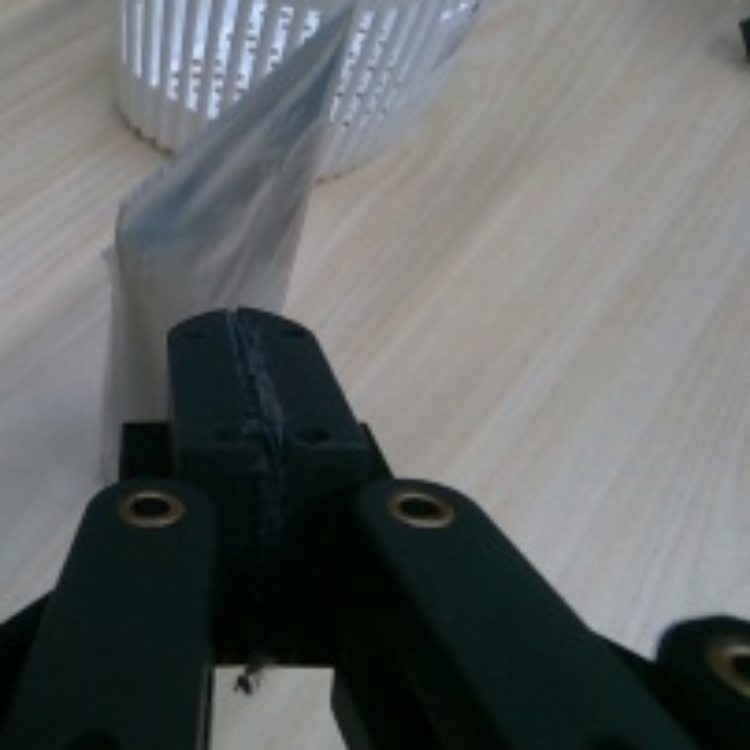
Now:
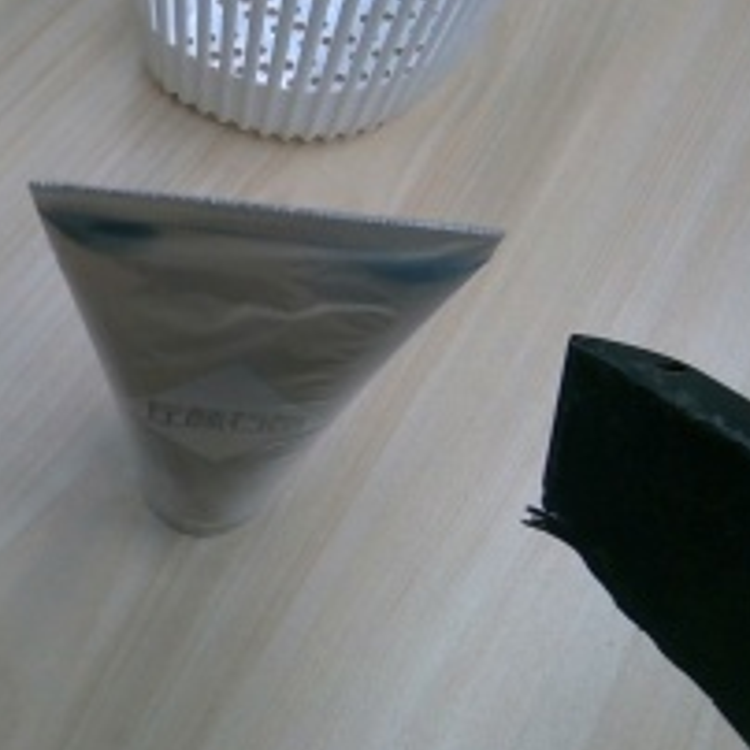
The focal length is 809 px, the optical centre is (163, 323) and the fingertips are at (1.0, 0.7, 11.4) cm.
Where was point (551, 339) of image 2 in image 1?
[457, 384]
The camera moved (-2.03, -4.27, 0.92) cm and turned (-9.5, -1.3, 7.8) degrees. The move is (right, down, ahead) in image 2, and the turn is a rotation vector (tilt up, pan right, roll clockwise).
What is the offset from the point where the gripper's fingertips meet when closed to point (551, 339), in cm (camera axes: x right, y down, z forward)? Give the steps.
Same point in image 1: (457, 384)
Lens distortion: small
With the camera's turn undone = (457, 384) rotated by (9.5, 1.3, -7.8) degrees = (476, 207)
Shift in y = 207 - 339 = -132 px
Pixels from centre = 207 - 323 = -116 px
Depth = (focal length * move down - pixels from centre * move ahead) / shift = (809 * (-4.27) - (-116) * 0.92) / (-132) = (-3454.43 - (-106.72)) / (-132) = -3347.71 / (-132) = 25.4 cm
Right of the camera = (x - centre x) * depth / focal length = (551 - 163) * 25.4 / 809 = 12.2 cm
Down from the camera = (y - centre y) * depth / focal length = (339 - 323) * 25.4 / 809 = 0.5 cm
Offset = (right, down, depth) - fingertips = (12.2, 0.5, 25.4) - (1.0, 0.7, 11.4) = (11.2, -0.2, 14.0) cm
Between the fingers? no
